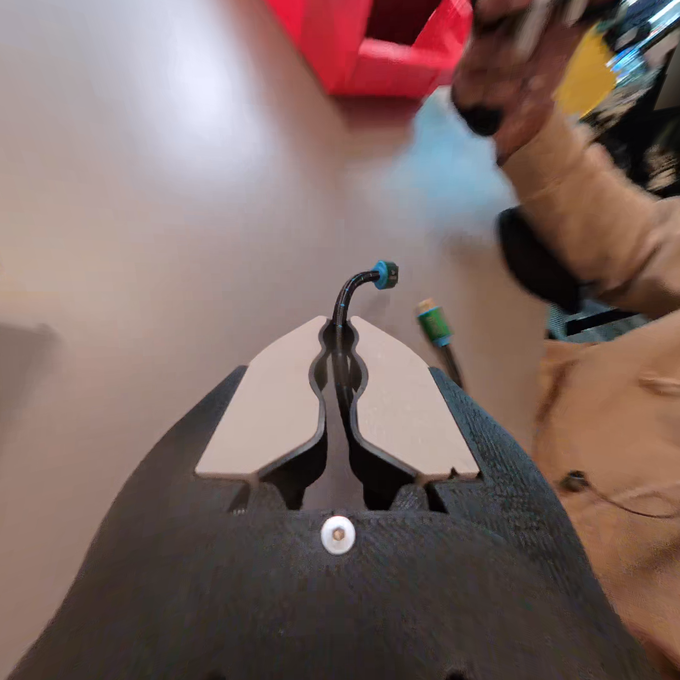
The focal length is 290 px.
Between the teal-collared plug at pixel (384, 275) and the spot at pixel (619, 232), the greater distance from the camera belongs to the spot at pixel (619, 232).
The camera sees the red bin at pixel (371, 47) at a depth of 25.2 centimetres.
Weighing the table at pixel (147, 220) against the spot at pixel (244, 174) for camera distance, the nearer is the table at pixel (147, 220).
